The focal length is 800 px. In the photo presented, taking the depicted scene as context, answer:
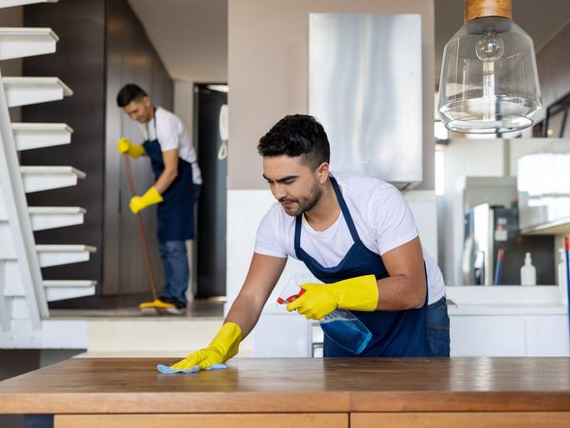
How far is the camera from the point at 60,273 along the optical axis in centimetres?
529

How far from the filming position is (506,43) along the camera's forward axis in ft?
6.49

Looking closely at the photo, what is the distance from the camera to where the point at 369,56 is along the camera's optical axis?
3.55 meters

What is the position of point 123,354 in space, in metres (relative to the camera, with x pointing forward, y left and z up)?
(3.89, 0.78, -0.68)

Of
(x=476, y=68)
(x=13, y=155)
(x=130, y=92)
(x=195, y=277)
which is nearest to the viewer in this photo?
(x=476, y=68)

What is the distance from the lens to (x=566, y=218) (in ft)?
12.7

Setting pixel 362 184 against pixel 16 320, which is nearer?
pixel 362 184

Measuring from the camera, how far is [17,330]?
4.01 metres

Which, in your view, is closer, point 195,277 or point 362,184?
point 362,184

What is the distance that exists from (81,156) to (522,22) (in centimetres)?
294

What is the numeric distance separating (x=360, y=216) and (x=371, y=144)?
4.19 feet

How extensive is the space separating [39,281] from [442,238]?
1.96 metres

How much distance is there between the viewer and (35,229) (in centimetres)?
381

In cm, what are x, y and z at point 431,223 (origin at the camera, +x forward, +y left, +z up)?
(380, -69, -4)

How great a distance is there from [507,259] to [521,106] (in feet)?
6.36

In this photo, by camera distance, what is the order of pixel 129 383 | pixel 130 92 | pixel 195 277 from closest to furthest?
pixel 129 383, pixel 130 92, pixel 195 277

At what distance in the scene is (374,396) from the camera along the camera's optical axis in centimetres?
155

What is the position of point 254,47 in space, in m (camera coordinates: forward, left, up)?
(3.88, 0.15, 0.80)

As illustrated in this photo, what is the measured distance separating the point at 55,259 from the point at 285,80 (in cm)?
141

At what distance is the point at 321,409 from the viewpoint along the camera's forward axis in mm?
1550

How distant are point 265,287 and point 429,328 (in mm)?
538

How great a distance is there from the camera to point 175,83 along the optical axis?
8.37 m

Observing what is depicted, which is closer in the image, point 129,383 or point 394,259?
point 129,383
